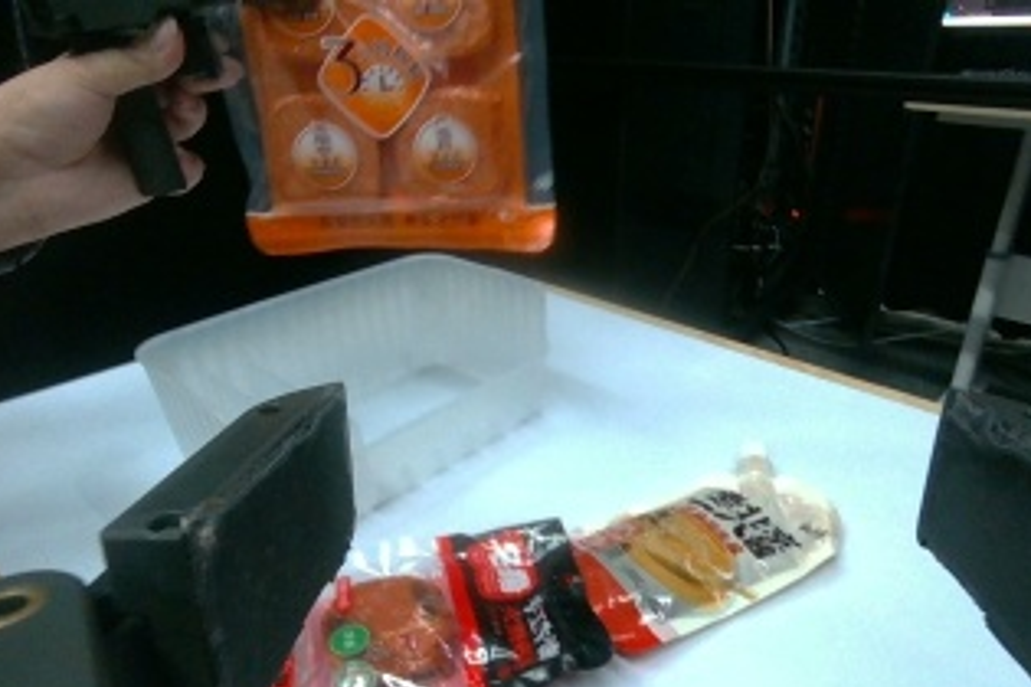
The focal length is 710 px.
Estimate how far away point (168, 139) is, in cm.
38.1
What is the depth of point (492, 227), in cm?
41.5
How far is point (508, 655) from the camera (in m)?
0.31
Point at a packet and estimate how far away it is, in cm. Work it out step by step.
Pixel: (391, 106)
Edges: (237, 128), (545, 124)
Span in pixels = √((545 − 237)² + (128 − 124)²) = 308 px
Real span ≈ 17.3 cm
Depth = focal length × real span / span in pixels = 710 × 17.3 / 308 = 39.9 cm
